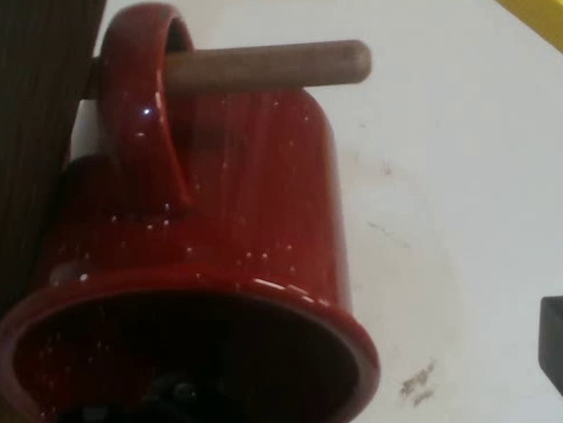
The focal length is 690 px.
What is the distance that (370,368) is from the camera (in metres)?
0.18

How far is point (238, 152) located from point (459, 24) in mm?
355

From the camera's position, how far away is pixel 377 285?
0.34m

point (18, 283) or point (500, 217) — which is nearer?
point (18, 283)

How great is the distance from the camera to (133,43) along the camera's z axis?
0.16 metres

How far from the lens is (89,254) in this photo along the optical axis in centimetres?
16.2

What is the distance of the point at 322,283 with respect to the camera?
6.64 inches

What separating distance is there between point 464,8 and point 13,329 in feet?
1.40

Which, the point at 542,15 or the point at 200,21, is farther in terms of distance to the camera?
the point at 542,15

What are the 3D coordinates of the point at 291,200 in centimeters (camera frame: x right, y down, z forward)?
(0.3, -0.3, 18.0)

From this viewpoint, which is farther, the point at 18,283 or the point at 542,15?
the point at 542,15

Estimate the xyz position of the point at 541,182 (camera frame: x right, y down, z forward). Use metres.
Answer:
(0.159, -0.018, 0.432)

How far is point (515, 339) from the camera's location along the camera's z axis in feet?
1.16

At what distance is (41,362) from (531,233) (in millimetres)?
296

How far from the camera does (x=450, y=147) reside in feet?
1.36

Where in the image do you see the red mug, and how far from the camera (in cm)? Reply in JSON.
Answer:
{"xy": [237, 223], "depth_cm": 16.7}

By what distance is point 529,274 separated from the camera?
38.4cm

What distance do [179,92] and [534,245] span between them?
296 mm
